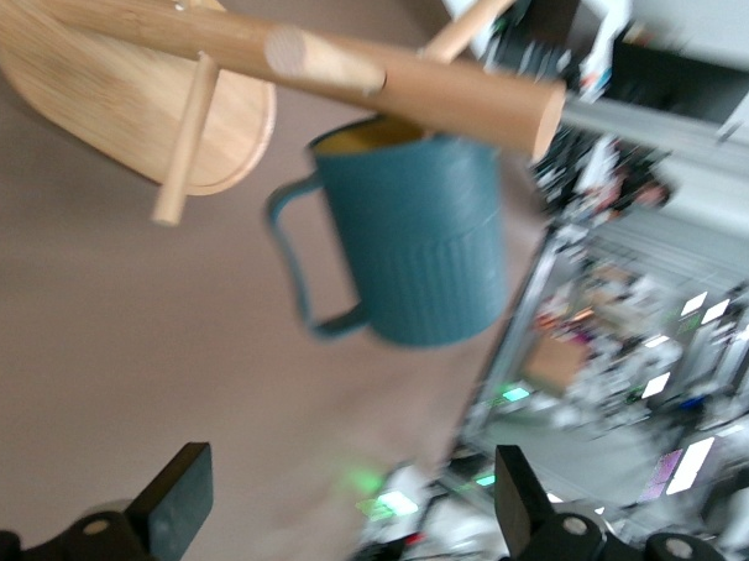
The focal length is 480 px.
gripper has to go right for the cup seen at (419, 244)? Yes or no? Yes.
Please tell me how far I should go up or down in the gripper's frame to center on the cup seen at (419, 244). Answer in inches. You'd move 2.8 in up.
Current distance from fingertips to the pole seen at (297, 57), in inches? The gap is 5.2 in.
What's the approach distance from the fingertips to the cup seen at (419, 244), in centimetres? Something like 3.9 cm.
